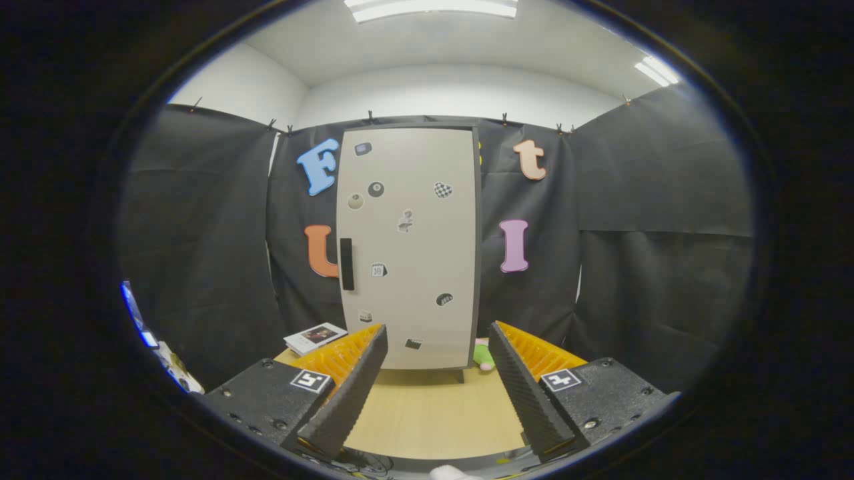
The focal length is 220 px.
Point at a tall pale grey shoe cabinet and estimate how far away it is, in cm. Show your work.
Pixel: (409, 247)
Opposite edges: (337, 245), (480, 251)
Apparent size = sqrt((480 - 337)^2 + (251 - 245)^2) = 143 px
Real size ≈ 38.1 cm
Distance from the camera = focal length * real size / apparent size = 220 * 38.1 / 143 = 58.6 cm
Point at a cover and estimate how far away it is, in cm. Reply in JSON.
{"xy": [315, 337], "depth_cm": 72.3}
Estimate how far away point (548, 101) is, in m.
1.071
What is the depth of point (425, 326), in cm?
56.0
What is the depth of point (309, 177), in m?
1.068
